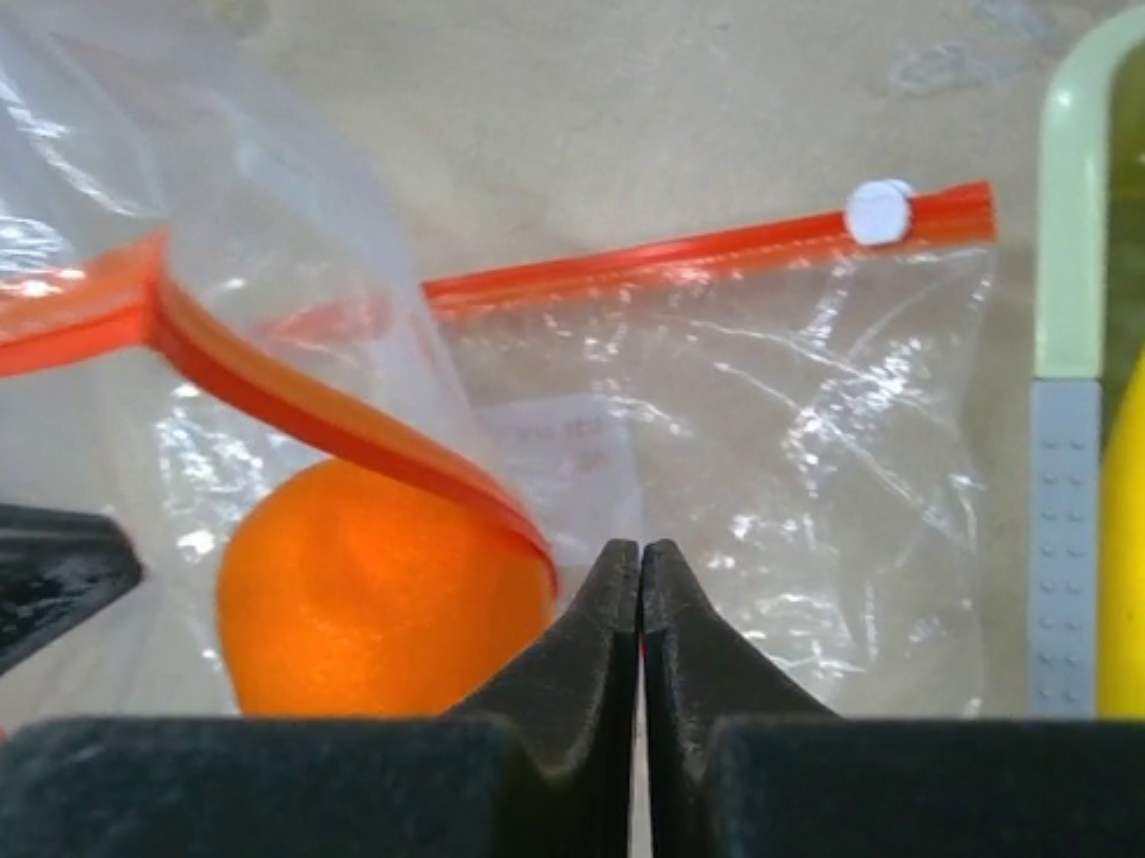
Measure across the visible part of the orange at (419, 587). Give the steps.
Physical size ≈ 6.8 cm
Opposite edges: (218, 587), (551, 587)
Size in the image = 551 - 218 = 333 px
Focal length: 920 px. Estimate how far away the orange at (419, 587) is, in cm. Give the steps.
Distance = focal length × physical size / size in the image = 920 × 6.8 / 333 = 18.8 cm
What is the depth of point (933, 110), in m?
0.247
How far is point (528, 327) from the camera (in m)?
0.285
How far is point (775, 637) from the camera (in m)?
0.259
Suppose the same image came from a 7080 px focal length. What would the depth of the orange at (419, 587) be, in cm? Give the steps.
Distance = focal length × physical size / size in the image = 7080 × 6.8 / 333 = 144.6 cm
